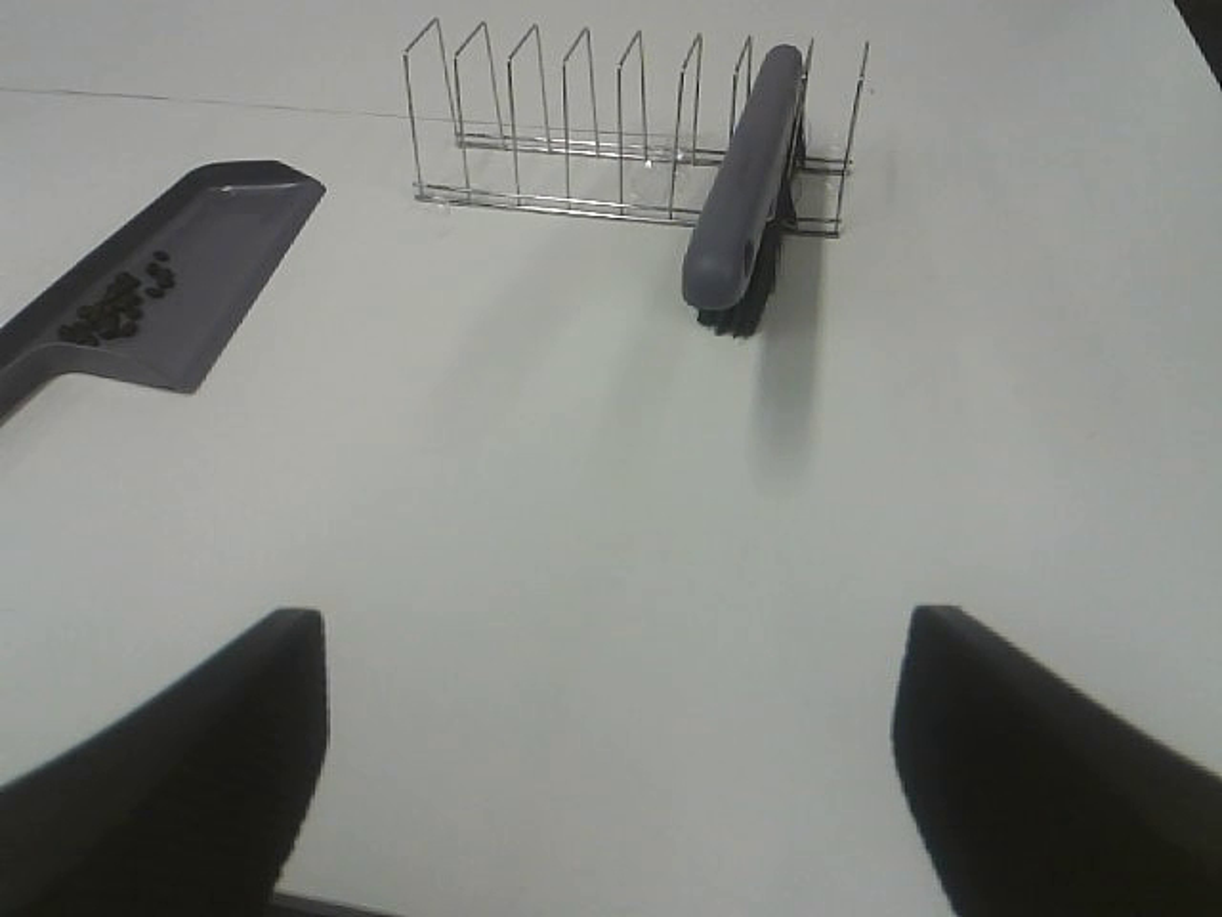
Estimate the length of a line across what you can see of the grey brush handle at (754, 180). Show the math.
Real size ≈ 3.0 cm
Edge pixels: (720, 169), (778, 188)
Apparent size = √((778 − 720)² + (188 − 169)²) = 61 px
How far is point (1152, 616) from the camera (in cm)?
41.5
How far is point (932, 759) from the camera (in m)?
0.11
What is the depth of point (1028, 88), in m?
0.76
